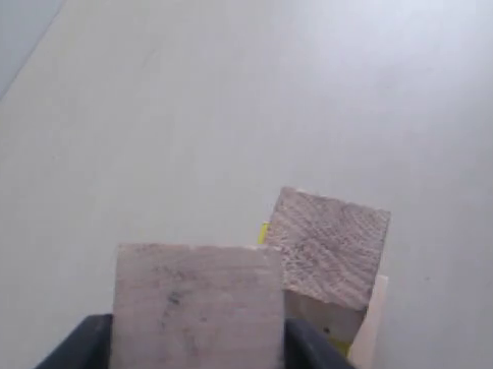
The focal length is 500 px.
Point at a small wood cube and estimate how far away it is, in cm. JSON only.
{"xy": [200, 314], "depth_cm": 11.2}
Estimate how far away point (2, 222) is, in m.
0.486
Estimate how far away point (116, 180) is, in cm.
48.9
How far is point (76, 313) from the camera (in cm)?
42.9
